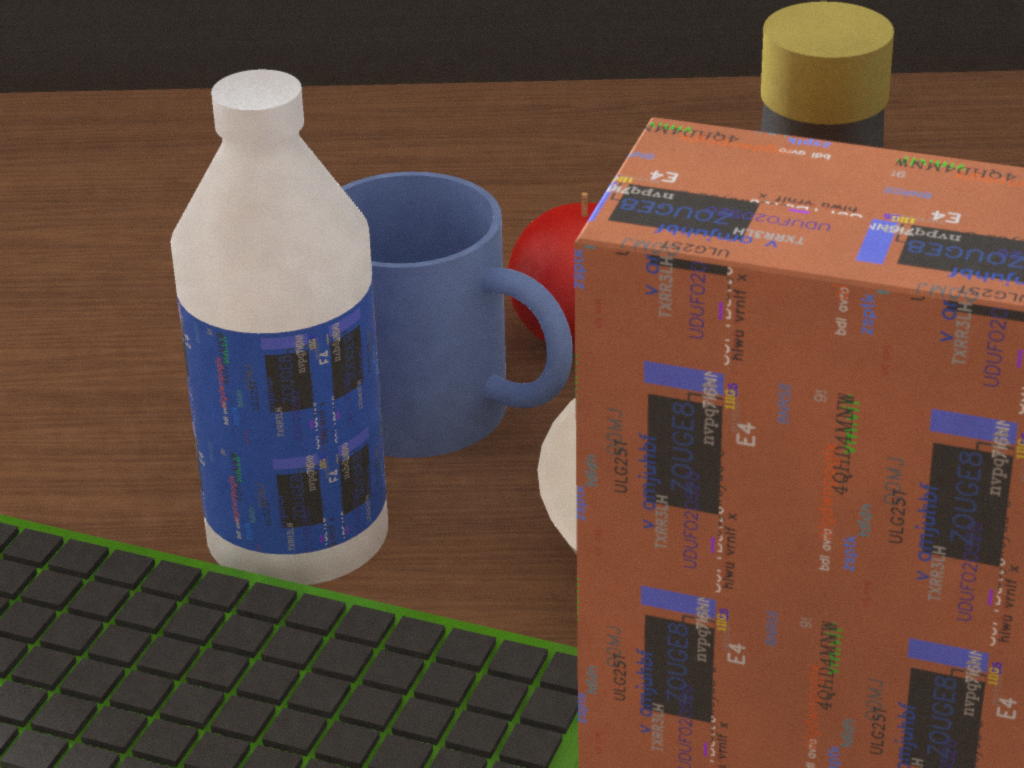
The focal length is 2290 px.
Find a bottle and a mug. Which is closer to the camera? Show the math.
Bottle: pixel (280, 346), depth ≈ 78.5 cm
Mug: pixel (447, 313), depth ≈ 87.5 cm
Compare the depths: 78.5 < 87.5
Closer: bottle
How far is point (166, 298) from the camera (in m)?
1.012
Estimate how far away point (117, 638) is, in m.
0.795
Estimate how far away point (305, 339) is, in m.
0.786
